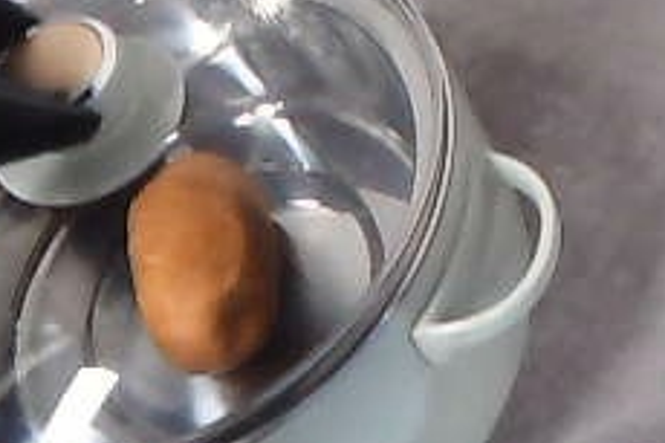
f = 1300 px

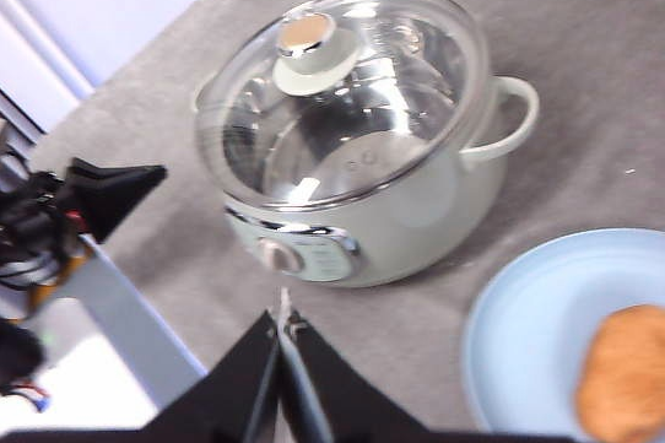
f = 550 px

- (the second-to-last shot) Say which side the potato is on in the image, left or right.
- left
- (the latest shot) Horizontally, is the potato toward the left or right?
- right
